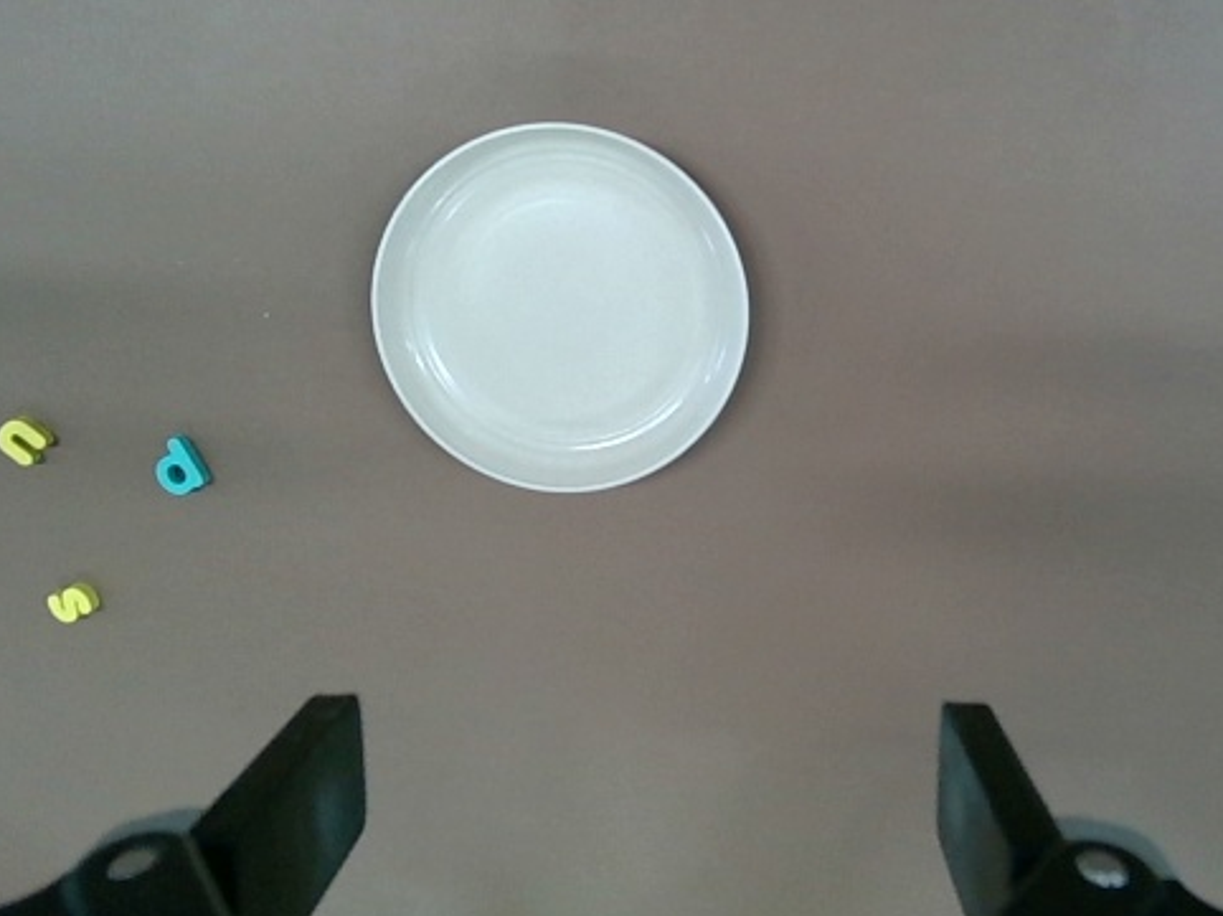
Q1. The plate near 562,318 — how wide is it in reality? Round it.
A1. Around 20 centimeters, I'd say.

